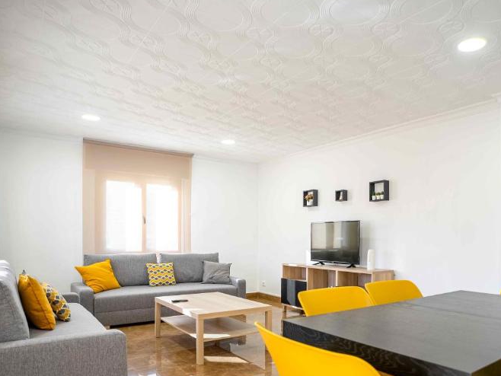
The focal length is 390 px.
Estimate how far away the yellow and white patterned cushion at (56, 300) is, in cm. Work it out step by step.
Opposite edges: (48, 284), (65, 322)
Physical span: about 31.2 cm
Apparent span = sqrt((65 - 48)^2 + (322 - 284)^2) = 42 px
Distance = focal length * physical span / apparent span = 390 * 31.2 / 42 = 289.7 cm
